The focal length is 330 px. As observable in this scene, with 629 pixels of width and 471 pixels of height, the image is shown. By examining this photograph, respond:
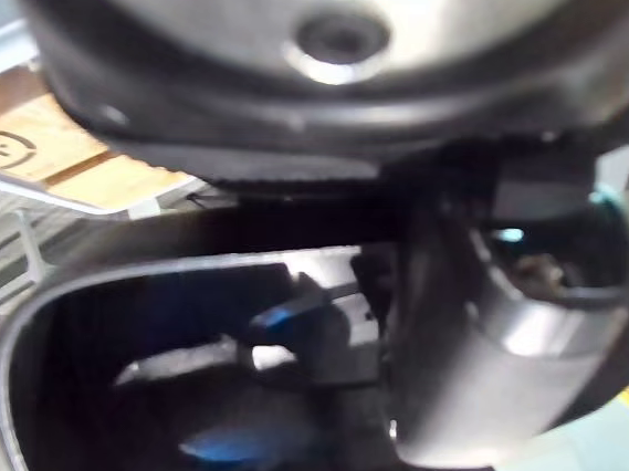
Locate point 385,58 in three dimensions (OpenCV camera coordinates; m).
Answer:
(0.010, -0.024, 0.046)

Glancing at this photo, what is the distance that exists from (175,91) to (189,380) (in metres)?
0.157

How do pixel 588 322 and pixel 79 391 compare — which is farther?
pixel 79 391

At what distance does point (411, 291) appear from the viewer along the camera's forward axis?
0.066 m

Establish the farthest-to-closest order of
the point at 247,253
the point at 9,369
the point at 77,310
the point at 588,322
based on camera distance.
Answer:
the point at 77,310 > the point at 9,369 > the point at 247,253 > the point at 588,322

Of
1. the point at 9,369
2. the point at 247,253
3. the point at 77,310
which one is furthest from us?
the point at 77,310

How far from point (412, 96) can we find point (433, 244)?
0.96 inches

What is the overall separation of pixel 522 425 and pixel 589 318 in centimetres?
3.3

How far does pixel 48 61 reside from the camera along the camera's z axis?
0.052m

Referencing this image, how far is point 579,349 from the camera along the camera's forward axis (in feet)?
0.141

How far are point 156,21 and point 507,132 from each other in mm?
51

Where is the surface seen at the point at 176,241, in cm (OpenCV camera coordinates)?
(-3.6, 0.2, 8.9)

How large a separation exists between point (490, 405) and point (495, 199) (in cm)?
3.9

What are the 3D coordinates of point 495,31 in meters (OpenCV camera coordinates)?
(0.023, -0.026, 0.042)

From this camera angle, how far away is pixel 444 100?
4.7cm

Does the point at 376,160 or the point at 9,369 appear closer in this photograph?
the point at 376,160

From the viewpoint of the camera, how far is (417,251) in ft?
0.210

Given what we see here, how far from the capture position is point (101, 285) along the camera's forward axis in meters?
0.141

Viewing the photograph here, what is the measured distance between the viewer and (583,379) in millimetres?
47

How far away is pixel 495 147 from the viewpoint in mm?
48

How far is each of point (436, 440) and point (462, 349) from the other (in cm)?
2.9

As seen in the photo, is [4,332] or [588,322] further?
[4,332]

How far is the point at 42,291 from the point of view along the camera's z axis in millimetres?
96
